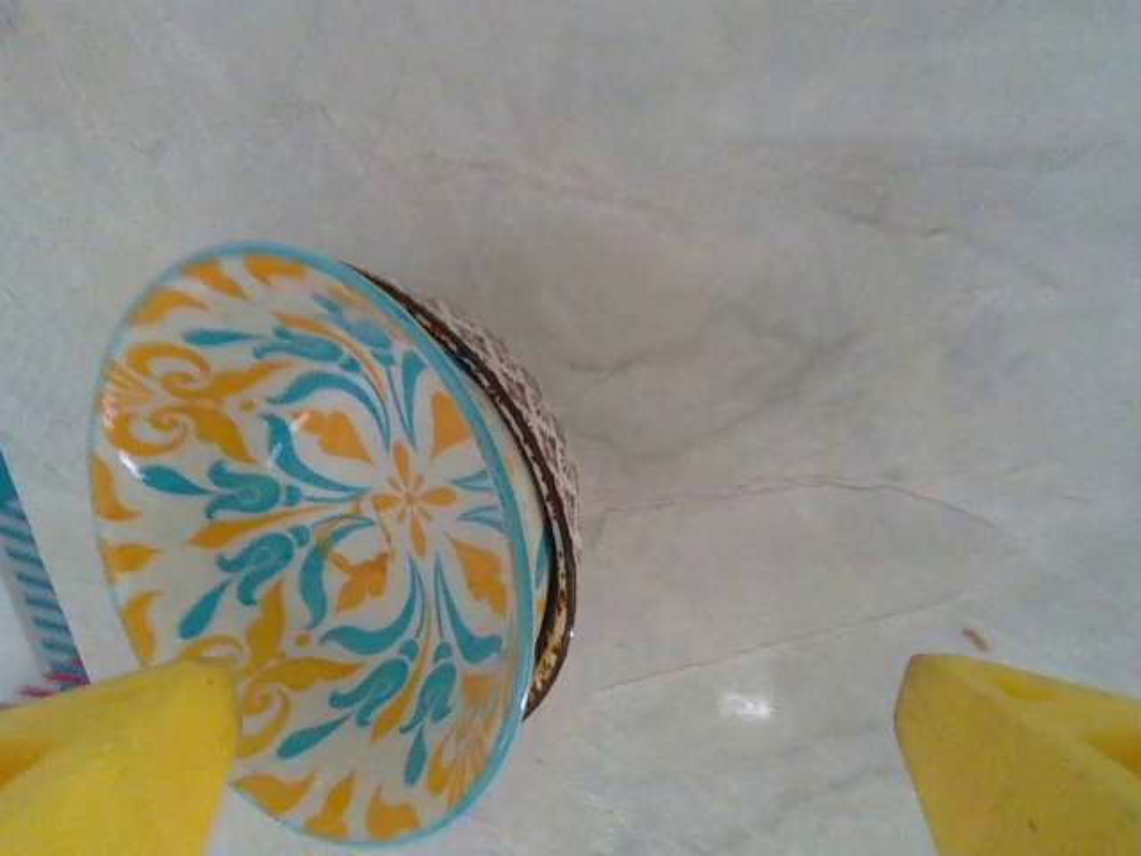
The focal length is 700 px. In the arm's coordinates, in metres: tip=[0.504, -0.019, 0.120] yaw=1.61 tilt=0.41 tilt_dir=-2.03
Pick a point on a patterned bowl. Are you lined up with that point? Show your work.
Patterned bowl: pixel (303, 498)
Where the gripper would land: (698, 471)
Offset right in the picture ≈ -0.099 m
Offset up in the picture ≈ -0.007 m
Picture right, in the arm's axes = (cos(yaw), sin(yaw)) = (cos(1.61), sin(1.61)) = (-0.039, 0.999)
Picture up, in the arm's axes = (-sin(yaw), cos(yaw)) = (-0.999, -0.039)
Move = offset right · picture right + offset up · picture up = -0.099 · (-0.039, 0.999) + (-0.007) · (-0.999, -0.039) = (0.011, -0.099) m
New position = tip + move = (0.504, -0.019) + (0.011, -0.099) = (0.515, -0.118) m
Distance to move = √(0.011² + (-0.099)²) = 0.100 m
Lined up (within 0.02 m)? 0.100 ≥ 0.02, so no
